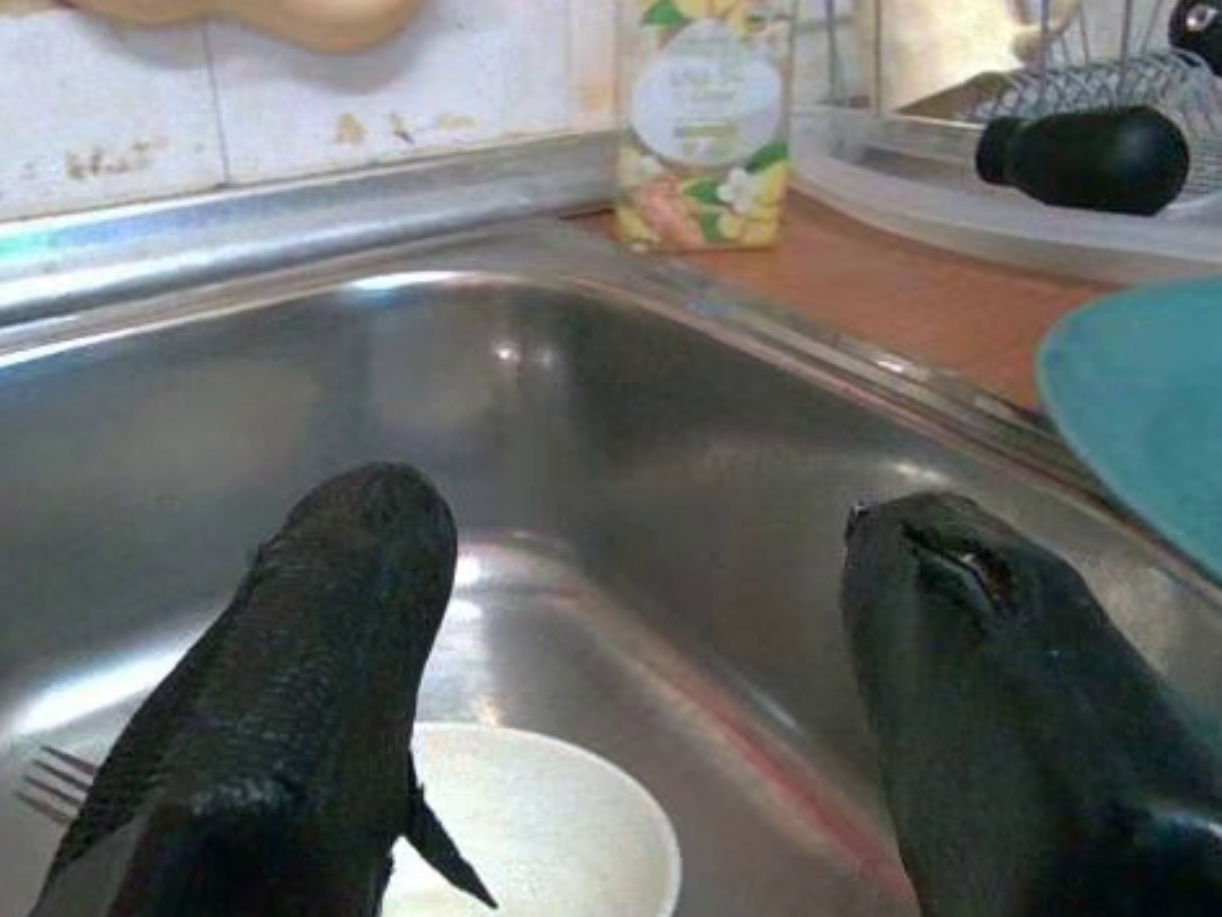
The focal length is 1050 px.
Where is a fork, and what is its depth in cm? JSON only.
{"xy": [58, 778], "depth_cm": 36.6}
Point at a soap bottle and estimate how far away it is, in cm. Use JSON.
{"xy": [706, 32], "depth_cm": 42.1}
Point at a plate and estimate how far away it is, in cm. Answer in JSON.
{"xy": [1215, 399], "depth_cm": 26.4}
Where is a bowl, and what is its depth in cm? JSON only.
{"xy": [561, 833], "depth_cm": 34.1}
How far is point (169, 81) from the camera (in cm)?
44.1
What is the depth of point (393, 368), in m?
0.431
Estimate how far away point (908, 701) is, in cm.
8.5
